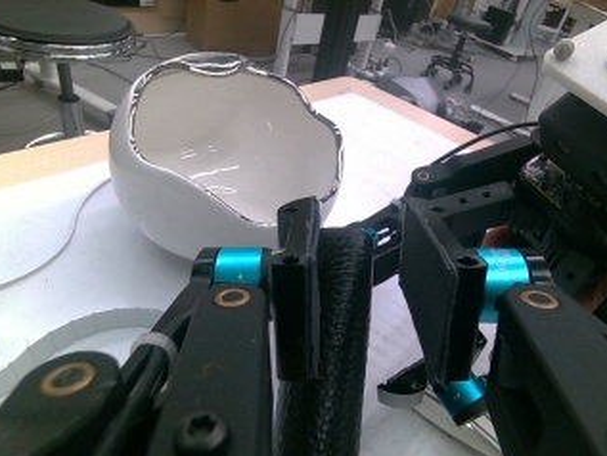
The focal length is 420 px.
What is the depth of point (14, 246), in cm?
24.0
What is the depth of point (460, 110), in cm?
252.8
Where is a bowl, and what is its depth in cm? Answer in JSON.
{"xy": [226, 148], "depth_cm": 30.0}
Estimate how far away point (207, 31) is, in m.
2.38
